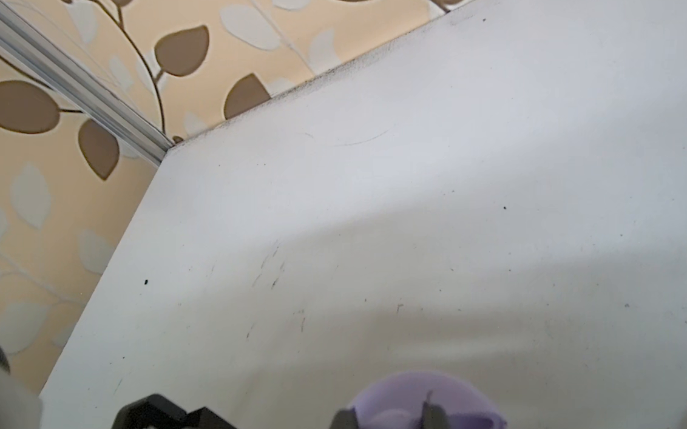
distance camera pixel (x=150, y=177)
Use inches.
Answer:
28.4 inches
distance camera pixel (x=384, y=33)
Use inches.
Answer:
19.4 inches
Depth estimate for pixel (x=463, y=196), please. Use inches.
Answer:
11.2 inches
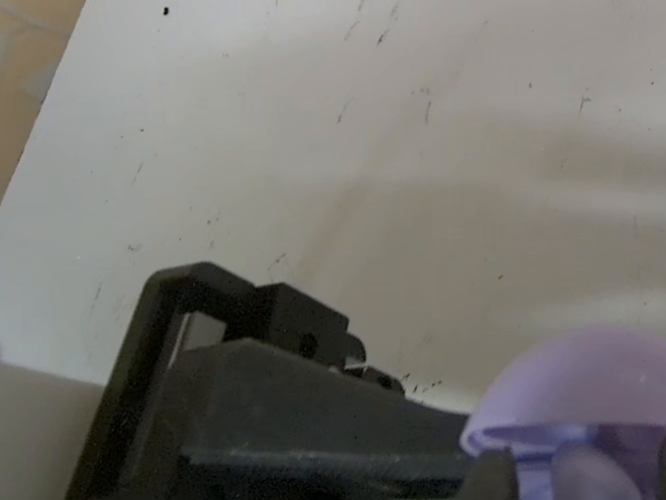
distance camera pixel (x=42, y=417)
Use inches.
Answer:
6.1 inches
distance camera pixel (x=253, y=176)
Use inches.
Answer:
15.3 inches
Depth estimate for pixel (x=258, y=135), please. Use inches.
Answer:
15.5 inches
